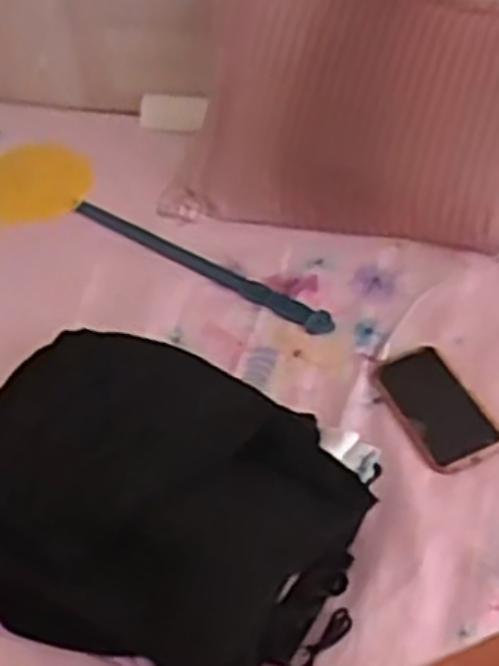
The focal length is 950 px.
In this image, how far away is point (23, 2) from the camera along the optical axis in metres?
1.402

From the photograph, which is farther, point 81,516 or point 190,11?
point 190,11

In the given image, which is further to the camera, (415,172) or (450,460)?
(415,172)

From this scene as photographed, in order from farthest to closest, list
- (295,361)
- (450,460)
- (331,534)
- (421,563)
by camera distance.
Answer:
1. (295,361)
2. (450,460)
3. (421,563)
4. (331,534)

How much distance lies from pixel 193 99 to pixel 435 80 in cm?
33.9

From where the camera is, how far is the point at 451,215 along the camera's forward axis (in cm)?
119.4

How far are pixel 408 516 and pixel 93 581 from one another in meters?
0.307

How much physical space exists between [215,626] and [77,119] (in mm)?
911

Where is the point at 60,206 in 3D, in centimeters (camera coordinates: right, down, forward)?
(-24.6, -16.4, 129.4)

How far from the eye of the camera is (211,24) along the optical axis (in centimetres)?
129.8

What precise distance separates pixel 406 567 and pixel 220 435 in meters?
0.224

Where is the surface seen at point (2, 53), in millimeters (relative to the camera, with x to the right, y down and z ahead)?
(-359, -406, 1468)

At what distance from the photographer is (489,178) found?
4.714 feet

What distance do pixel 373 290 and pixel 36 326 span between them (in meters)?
0.407

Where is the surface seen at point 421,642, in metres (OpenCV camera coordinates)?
(0.153, 0.276, 0.824)

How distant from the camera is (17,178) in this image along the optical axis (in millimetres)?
1263

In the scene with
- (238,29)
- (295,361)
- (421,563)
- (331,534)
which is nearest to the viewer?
(331,534)

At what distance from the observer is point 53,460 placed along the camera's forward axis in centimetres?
83.5

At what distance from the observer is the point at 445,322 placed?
1.098 m

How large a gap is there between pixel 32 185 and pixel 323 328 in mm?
435

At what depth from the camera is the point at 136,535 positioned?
2.666ft

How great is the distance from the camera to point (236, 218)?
126.6 cm
